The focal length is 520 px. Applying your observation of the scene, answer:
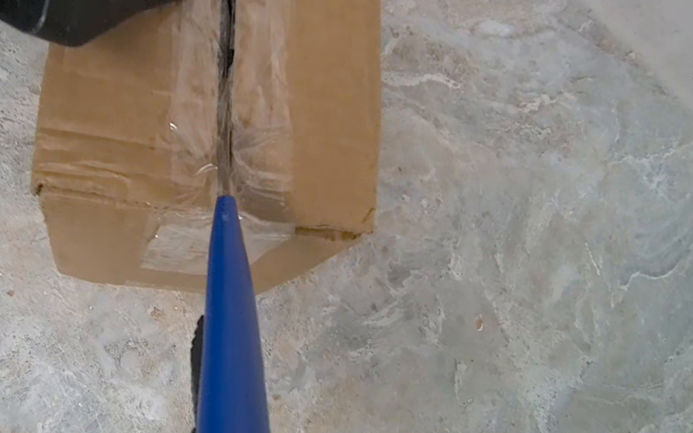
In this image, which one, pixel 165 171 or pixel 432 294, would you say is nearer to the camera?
pixel 165 171

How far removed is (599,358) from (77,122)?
0.438m

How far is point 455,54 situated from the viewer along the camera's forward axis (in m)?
0.475

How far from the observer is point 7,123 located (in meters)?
0.291

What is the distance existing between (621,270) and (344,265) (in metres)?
0.255

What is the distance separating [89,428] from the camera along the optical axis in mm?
272

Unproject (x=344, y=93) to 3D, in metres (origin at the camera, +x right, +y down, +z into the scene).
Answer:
(-0.004, -0.043, 0.210)

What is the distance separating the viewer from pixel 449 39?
0.477 m

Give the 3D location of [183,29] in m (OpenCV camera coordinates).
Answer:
(-0.060, -0.063, 0.185)

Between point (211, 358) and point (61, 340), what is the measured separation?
0.757 ft

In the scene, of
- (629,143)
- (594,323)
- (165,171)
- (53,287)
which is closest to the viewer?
(165,171)

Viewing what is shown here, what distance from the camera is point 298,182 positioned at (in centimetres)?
18.8

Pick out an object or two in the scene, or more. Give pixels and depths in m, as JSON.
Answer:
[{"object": "blue plastic utility knife", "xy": [229, 403], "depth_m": 0.091}]

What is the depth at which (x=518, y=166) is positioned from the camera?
0.477m

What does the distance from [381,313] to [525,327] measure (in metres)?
0.125

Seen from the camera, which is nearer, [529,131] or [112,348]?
[112,348]

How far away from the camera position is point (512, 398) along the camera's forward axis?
1.371 ft

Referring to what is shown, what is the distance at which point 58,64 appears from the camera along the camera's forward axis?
0.531 ft
